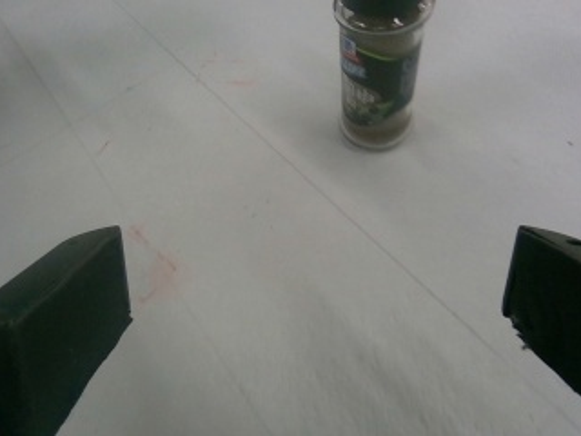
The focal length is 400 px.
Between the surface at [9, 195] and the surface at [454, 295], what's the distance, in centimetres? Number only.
26.8
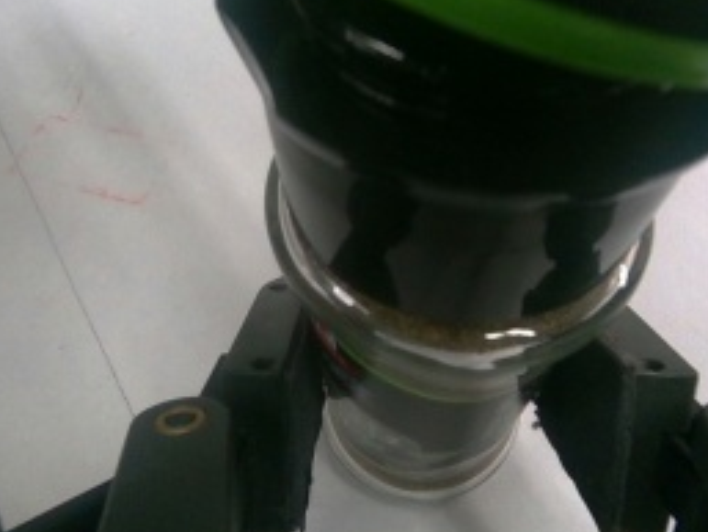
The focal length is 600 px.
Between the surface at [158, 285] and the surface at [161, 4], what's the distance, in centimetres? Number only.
11.3
